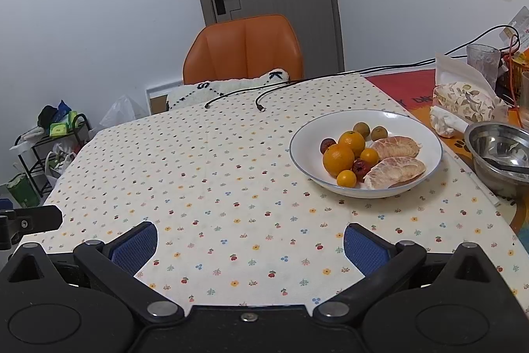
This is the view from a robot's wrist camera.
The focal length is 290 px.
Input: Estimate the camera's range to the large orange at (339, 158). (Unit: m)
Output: Maybe 0.354 meters.
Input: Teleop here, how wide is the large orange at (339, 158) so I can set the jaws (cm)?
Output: Just about 4.1 centimeters.
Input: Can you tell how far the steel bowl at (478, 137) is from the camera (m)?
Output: It's roughly 0.327 meters from the lens.
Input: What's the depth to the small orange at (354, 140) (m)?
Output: About 0.385 meters from the camera.
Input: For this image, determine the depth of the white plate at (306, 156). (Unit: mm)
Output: About 400 millimeters from the camera.
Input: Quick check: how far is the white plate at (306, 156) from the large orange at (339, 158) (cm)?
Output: The distance is about 5.7 centimeters.
